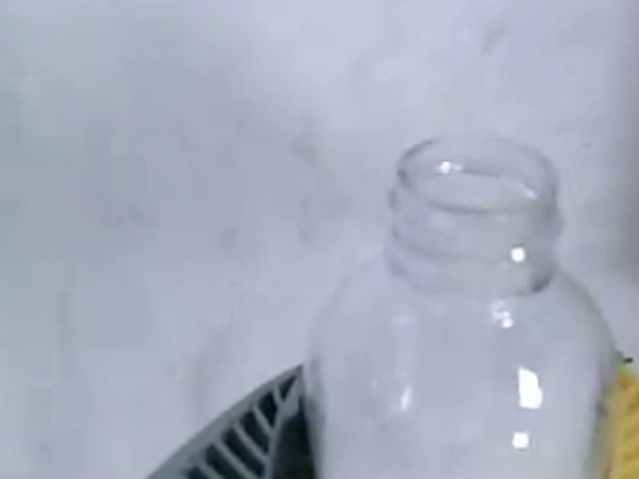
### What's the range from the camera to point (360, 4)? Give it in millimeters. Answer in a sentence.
The depth of point (360, 4) is 191 mm.

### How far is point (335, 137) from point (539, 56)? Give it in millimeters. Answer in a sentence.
The real-world distance between point (335, 137) and point (539, 56) is approximately 49 mm.

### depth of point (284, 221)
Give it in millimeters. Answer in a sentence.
Point (284, 221) lies at roughly 189 mm from the camera.

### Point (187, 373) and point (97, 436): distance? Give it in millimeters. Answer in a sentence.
Between point (187, 373) and point (97, 436), the distance is 23 mm.

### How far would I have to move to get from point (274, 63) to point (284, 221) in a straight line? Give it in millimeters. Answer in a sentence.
Measured in 3D, the distance from point (274, 63) to point (284, 221) is 35 mm.

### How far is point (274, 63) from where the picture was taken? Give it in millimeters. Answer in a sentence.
The distance from the camera to point (274, 63) is 192 mm.

